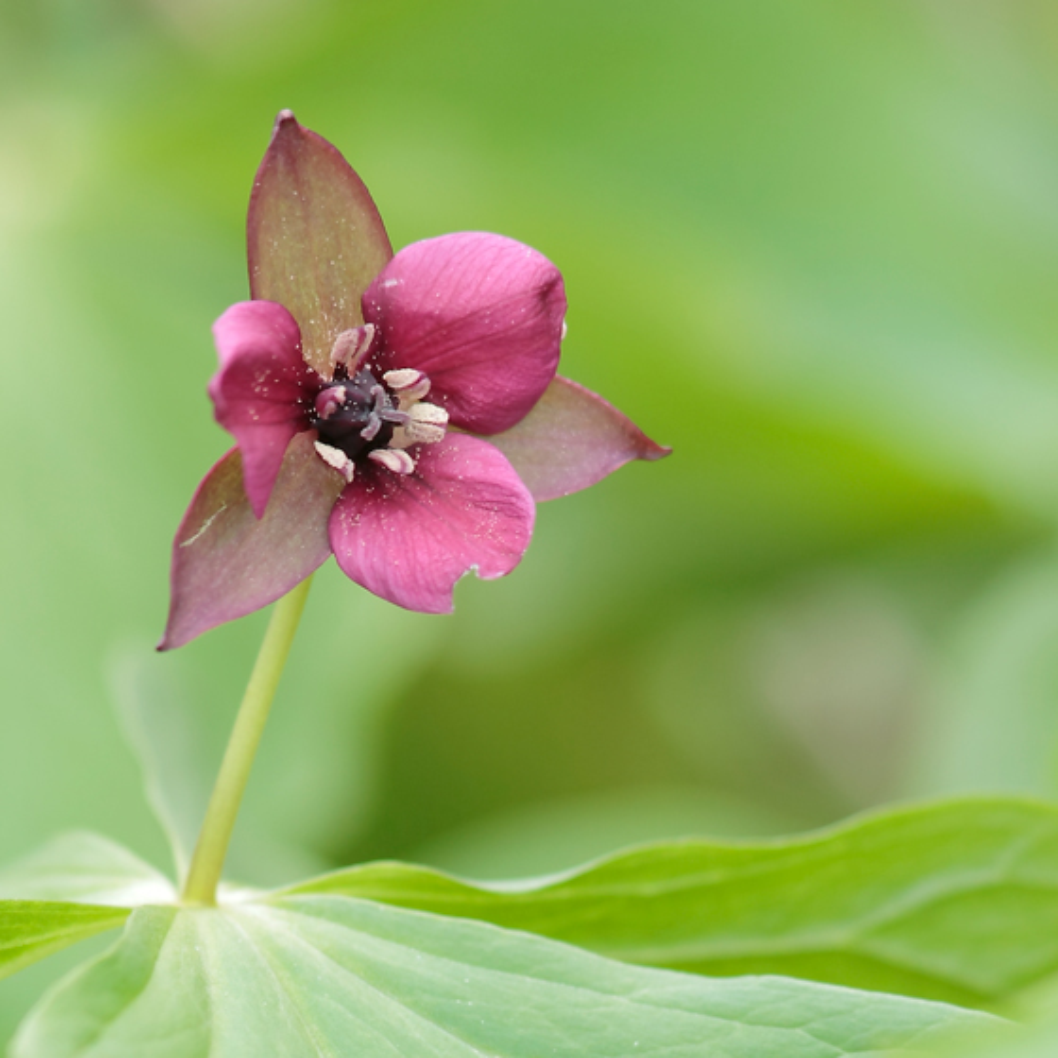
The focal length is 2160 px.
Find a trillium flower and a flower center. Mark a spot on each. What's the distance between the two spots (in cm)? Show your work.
Trillium flower: pixel (380, 405), depth ≈ 22.2 cm
Flower center: pixel (373, 410), depth ≈ 22.1 cm
Difference in the image plane ≈ 0.1 cm
Depth difference = 22.2 - 22.1 = 0.1 cm
Straight-line distance = √(difference in the image plane² + depth difference²) = √(0.1² + 0.1²) = 0.1 cm
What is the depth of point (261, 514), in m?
0.21
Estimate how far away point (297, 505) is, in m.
0.22
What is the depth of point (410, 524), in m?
0.22
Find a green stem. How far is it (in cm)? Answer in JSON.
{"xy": [244, 750], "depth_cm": 22.4}
